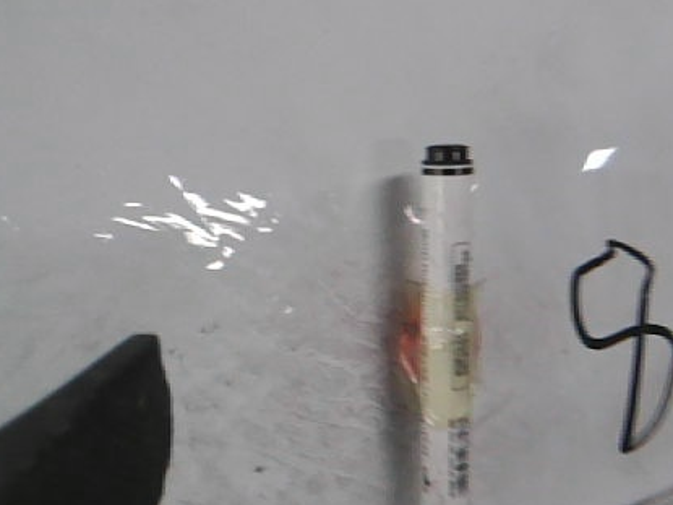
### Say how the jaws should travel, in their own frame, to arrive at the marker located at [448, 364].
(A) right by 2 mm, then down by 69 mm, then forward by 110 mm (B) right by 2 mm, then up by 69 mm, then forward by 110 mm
(A)

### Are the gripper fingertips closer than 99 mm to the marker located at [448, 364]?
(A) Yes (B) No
(B)

